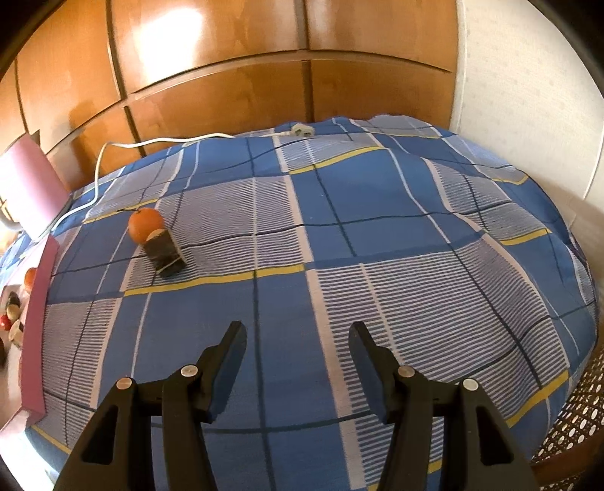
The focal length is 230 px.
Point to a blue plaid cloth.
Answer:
(339, 210)

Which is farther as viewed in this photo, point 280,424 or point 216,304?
point 216,304

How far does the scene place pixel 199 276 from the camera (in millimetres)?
175

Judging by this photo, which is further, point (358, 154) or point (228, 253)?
point (358, 154)

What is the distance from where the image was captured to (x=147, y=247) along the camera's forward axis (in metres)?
0.156

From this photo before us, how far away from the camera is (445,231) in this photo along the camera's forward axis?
19.1 centimetres

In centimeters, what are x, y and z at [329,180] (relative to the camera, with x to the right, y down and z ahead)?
(3.8, -9.7, 25.6)

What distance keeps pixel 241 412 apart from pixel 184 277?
0.118 m

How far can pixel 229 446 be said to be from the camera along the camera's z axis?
3.53 inches

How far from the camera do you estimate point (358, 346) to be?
94 mm

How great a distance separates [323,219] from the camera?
21.1 centimetres

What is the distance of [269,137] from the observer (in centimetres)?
30.1

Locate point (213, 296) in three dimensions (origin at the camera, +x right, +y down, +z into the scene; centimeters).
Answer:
(-6.1, 2.4, 16.2)

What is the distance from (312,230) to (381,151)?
145 mm

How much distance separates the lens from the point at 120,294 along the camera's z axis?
16.7 cm

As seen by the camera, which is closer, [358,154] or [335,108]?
[358,154]

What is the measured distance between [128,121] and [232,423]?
578mm

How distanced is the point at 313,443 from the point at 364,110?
22.13 inches
